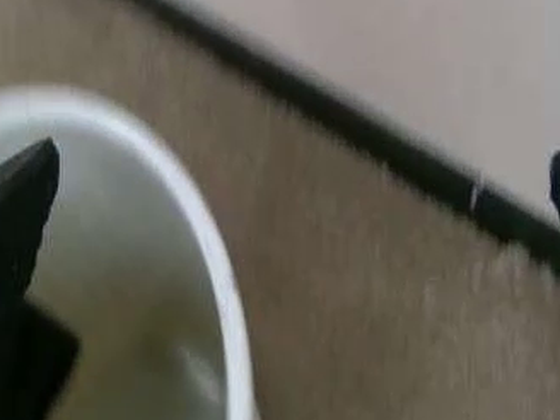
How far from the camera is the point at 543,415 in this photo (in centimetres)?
49.3

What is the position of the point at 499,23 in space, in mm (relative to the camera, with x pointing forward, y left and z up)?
(363, -142, 92)

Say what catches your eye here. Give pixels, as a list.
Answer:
- bin (219, 297)

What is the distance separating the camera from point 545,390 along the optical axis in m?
0.499

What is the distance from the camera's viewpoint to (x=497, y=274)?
1.758 feet

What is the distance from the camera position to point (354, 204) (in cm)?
58.2

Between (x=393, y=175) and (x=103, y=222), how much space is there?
1.021ft

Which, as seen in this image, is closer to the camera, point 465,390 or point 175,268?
point 175,268

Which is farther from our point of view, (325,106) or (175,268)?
(325,106)

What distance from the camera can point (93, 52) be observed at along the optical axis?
2.340 feet

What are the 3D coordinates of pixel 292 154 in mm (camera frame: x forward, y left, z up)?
(614, -13, 47)

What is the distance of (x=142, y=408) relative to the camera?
0.530m

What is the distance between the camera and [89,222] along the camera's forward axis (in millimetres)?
364

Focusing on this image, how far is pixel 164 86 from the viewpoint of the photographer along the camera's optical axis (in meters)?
0.677

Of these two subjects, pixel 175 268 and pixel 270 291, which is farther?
pixel 270 291

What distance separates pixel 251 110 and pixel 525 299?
30.9 centimetres

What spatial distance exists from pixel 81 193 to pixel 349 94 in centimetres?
26.5

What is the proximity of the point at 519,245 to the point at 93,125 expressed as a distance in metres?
0.390
